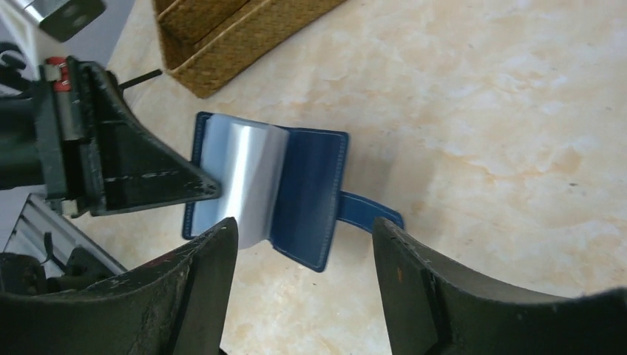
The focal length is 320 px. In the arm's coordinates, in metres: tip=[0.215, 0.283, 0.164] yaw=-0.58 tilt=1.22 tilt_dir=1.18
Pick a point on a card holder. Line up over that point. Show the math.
Card holder: pixel (286, 199)
Where the gripper would land: (387, 250)
Offset right in the picture ≈ -0.062 m
Offset up in the picture ≈ 0.038 m
Picture right, in the arm's axes = (cos(yaw), sin(yaw)) = (cos(-0.58), sin(-0.58)) = (0.836, -0.548)
Picture up, in the arm's axes = (-sin(yaw), cos(yaw)) = (0.548, 0.836)
Move = offset right * picture right + offset up * picture up = -0.062 * (0.836, -0.548) + 0.038 * (0.548, 0.836) = (-0.031, 0.066) m
Target = tip + move = (0.215, 0.283) + (-0.031, 0.066) = (0.184, 0.349) m
Length of the move = sqrt((-0.031)^2 + 0.066^2) = 0.073 m
Already lined up (within 0.02 m)? 0.073 >= 0.02, so no
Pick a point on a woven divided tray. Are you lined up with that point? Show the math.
Woven divided tray: pixel (203, 22)
Where the gripper would land: (387, 250)
Offset right in the picture ≈ -0.220 m
Offset up in the picture ≈ 0.310 m
Picture right, in the arm's axes = (cos(yaw), sin(yaw)) = (cos(-0.58), sin(-0.58)) = (0.836, -0.548)
Picture up, in the arm's axes = (-sin(yaw), cos(yaw)) = (0.548, 0.836)
Move = offset right * picture right + offset up * picture up = -0.220 * (0.836, -0.548) + 0.310 * (0.548, 0.836) = (-0.014, 0.380) m
Target = tip + move = (0.215, 0.283) + (-0.014, 0.380) = (0.201, 0.663) m
Length of the move = sqrt((-0.014)^2 + 0.380^2) = 0.380 m
Lined up (within 0.02 m)? 0.380 >= 0.02, so no
